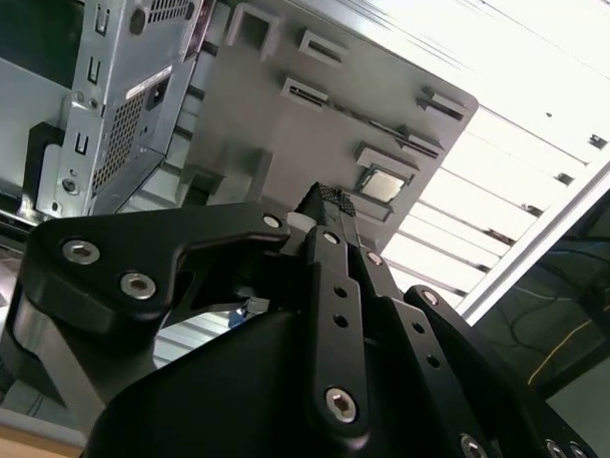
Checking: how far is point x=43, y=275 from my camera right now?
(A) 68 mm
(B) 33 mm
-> A
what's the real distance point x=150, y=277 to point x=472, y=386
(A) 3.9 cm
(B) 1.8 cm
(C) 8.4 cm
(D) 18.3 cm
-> C
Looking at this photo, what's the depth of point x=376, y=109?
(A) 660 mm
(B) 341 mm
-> B
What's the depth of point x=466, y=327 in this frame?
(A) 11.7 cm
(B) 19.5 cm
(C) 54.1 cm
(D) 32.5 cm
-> A
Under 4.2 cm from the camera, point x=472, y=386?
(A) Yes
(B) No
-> B
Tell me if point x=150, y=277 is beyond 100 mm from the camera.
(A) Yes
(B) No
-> B
